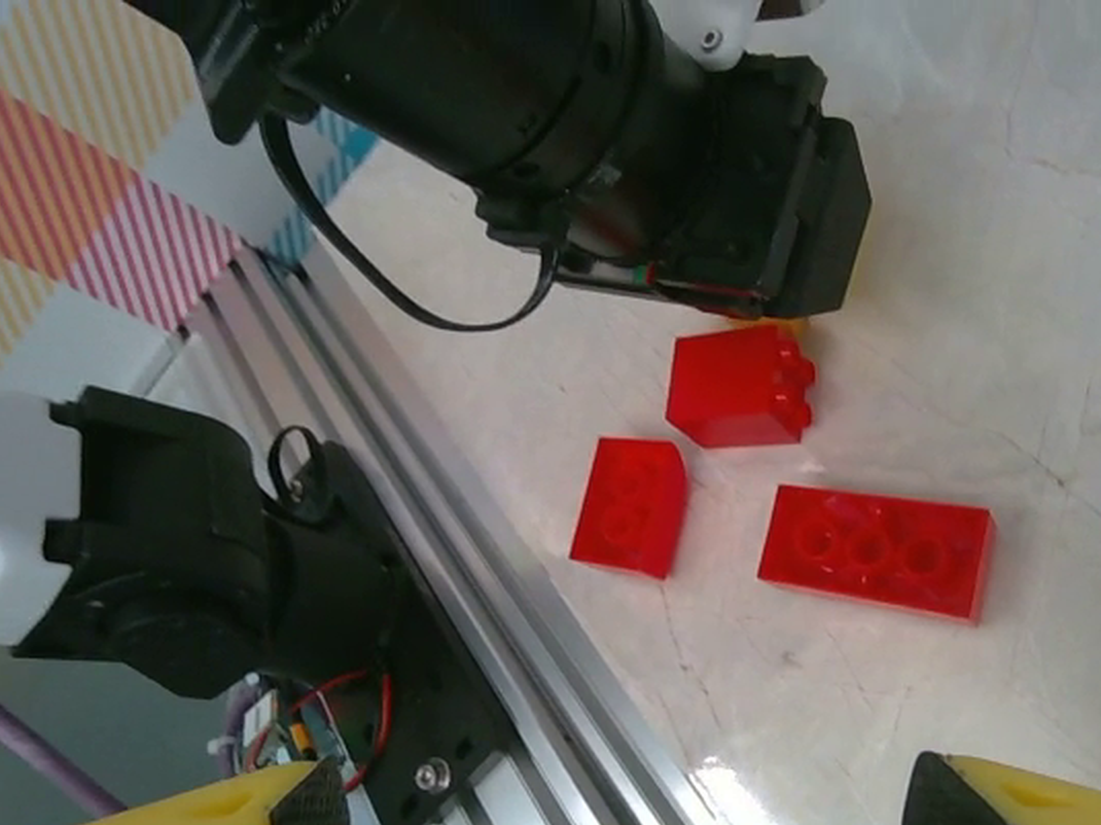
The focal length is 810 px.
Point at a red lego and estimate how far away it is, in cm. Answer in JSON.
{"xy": [879, 550], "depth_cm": 23.8}
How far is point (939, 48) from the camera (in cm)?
30.2
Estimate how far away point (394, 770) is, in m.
0.33
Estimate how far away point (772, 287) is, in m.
0.21
